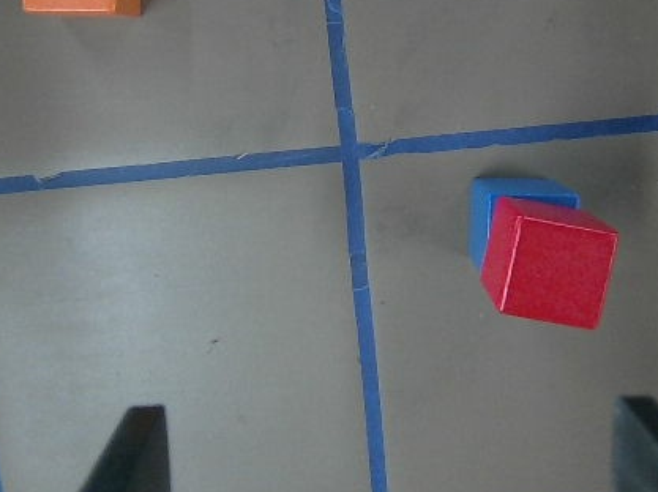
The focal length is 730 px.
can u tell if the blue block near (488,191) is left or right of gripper Right.
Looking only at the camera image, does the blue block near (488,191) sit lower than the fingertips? No.
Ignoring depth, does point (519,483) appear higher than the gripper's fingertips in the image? No.
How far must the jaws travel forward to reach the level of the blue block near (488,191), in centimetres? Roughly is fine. Approx. 24 centimetres.
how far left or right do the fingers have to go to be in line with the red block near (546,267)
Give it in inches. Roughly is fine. Right 3 inches.
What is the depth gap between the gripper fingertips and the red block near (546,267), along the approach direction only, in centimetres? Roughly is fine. Approx. 18 centimetres.
